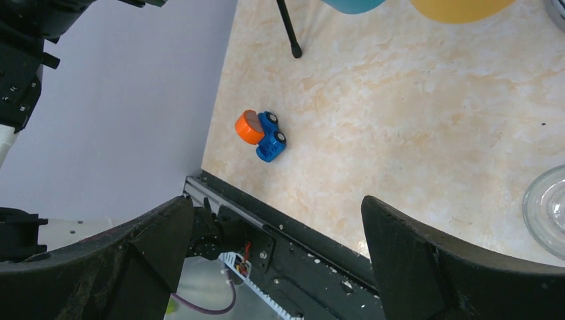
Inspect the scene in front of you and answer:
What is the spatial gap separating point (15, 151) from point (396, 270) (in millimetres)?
743

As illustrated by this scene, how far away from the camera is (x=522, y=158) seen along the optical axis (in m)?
0.294

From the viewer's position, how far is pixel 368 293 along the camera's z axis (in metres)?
0.395

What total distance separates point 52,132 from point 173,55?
320 millimetres

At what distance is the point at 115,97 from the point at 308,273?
0.577 m

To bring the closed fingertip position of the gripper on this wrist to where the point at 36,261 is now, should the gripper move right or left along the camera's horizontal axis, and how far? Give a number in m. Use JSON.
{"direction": "left", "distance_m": 0.056}

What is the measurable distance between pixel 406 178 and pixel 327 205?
13.5cm

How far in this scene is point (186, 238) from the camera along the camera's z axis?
0.451ft

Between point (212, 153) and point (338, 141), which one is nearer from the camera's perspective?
point (338, 141)

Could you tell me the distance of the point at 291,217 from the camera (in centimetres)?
52.1

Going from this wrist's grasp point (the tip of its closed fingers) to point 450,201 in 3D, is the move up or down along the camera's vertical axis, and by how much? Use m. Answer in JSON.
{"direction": "down", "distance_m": 0.026}

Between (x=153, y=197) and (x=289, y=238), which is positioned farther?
(x=153, y=197)

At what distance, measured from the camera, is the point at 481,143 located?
32.2 cm

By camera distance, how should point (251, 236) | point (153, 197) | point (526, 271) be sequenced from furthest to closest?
point (153, 197), point (251, 236), point (526, 271)

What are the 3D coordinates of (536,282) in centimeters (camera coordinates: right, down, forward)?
(4.2, 2.0, 4.7)

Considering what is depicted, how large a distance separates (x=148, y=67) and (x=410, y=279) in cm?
75.6

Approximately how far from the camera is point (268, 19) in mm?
639

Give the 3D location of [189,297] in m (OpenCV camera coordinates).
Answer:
(-0.239, 0.346, 0.734)

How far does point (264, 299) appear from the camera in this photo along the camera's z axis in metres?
0.536

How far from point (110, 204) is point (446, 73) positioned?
755 millimetres

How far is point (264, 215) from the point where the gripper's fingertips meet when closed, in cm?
44.4

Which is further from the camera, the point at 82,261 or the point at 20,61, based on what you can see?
the point at 20,61

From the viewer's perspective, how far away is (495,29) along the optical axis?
12.76 inches

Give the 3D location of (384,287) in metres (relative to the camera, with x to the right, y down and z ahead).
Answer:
(0.041, 0.051, 0.116)

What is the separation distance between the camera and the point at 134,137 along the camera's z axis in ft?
2.333

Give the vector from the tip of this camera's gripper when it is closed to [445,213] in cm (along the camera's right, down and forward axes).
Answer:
(19.8, 4.1, 19.1)

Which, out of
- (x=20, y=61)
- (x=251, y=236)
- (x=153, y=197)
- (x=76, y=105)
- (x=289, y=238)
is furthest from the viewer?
(x=153, y=197)
